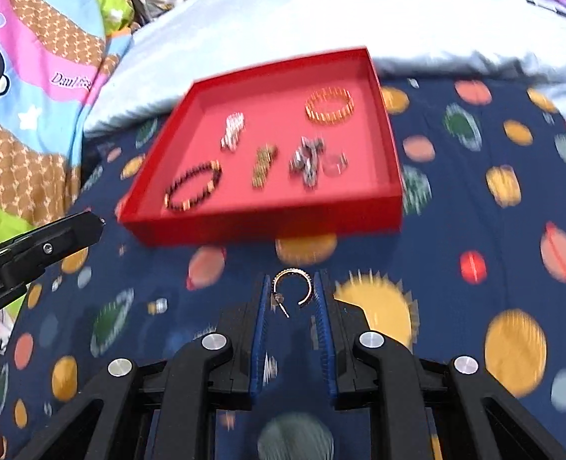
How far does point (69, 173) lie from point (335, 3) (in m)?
0.598

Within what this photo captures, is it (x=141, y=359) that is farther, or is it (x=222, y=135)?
(x=222, y=135)

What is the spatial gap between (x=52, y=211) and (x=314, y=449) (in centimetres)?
50.9

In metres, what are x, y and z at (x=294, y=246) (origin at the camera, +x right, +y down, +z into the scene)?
(0.009, 0.013, 0.245)

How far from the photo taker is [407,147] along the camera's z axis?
272 millimetres

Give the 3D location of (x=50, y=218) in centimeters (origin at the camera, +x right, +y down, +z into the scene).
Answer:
(-39.1, -1.0, 41.4)

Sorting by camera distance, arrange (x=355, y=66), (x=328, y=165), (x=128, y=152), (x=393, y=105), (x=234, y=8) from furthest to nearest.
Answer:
(x=234, y=8) → (x=128, y=152) → (x=355, y=66) → (x=393, y=105) → (x=328, y=165)

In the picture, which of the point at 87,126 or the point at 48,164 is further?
the point at 87,126

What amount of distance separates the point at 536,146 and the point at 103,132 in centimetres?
64.4

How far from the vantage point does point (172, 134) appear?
1.113ft

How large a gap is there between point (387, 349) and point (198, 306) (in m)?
0.192

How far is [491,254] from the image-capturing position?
192 millimetres

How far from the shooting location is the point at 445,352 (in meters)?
0.168

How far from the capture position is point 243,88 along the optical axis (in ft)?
1.259

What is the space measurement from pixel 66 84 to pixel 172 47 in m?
0.258

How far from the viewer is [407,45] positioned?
33.0 cm

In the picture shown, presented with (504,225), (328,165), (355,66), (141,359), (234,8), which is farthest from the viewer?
(234,8)

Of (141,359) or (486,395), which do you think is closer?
(486,395)

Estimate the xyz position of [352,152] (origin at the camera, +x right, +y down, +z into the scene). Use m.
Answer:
(0.067, -0.074, 0.288)

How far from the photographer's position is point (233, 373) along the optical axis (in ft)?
0.238

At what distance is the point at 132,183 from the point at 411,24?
47.0cm

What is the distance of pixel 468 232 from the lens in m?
0.208

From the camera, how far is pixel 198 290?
248 millimetres
